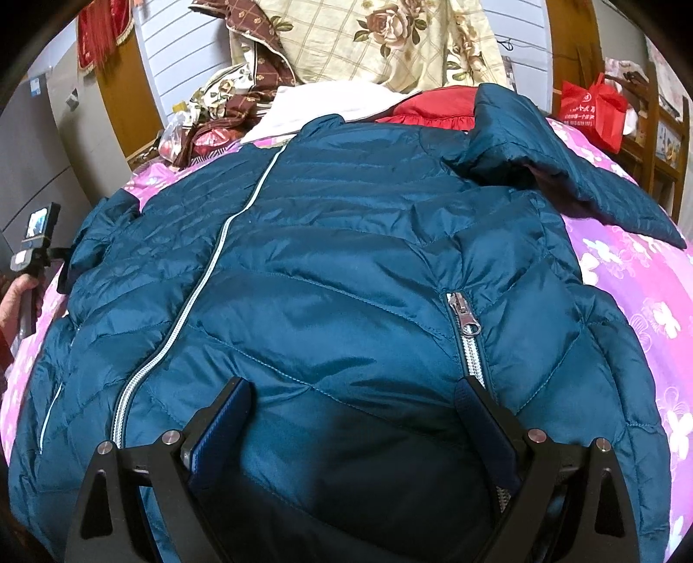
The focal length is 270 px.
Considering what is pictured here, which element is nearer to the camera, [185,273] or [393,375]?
[393,375]

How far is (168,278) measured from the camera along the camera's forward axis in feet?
0.583

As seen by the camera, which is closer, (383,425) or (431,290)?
(383,425)

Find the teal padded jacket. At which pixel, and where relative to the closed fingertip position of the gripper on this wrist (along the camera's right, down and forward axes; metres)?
(338, 277), offset (-0.007, -0.051, 0.004)

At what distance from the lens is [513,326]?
0.108 metres

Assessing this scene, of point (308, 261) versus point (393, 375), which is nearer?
point (393, 375)

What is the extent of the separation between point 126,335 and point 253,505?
0.456ft

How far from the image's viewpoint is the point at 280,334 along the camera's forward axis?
4.54 inches

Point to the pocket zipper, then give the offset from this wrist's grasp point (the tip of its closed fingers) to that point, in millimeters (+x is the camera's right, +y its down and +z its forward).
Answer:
(467, 318), offset (54, -31, -12)

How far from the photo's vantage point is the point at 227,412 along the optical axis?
3.29 inches

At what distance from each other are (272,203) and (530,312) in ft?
0.699

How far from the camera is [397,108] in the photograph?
1.430 feet

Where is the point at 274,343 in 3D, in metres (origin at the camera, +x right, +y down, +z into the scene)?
(-0.033, 0.016, 0.114)

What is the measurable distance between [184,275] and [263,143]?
45.0cm

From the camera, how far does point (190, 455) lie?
0.059 m

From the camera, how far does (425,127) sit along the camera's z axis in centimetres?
32.5

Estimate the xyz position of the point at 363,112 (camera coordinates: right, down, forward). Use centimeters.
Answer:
(3.0, -41.8, 46.4)

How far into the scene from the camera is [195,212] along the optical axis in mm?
265

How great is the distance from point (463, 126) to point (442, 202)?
0.362 metres
